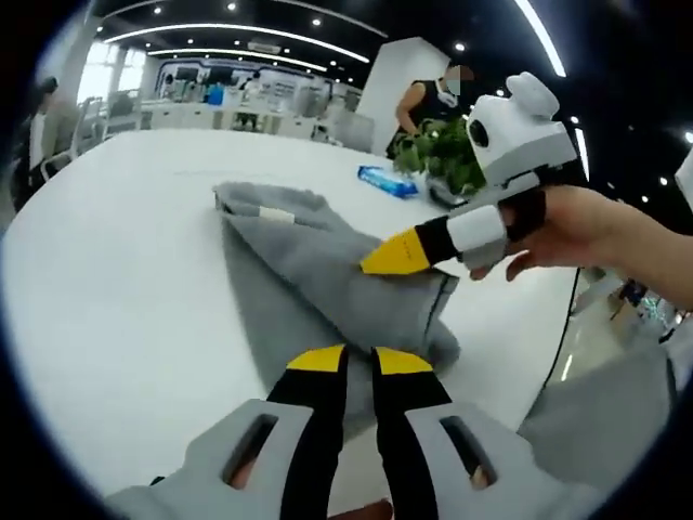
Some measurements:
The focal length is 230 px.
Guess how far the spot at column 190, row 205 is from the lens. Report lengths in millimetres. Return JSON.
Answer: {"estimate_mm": 274}
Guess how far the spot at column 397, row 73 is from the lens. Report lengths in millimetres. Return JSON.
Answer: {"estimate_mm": 2634}
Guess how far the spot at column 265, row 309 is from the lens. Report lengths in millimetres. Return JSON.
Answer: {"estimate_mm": 183}
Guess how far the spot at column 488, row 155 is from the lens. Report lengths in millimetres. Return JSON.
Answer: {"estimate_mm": 138}
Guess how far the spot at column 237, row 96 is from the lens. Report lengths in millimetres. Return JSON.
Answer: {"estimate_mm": 2077}
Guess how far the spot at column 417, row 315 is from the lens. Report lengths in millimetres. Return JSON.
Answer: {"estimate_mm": 150}
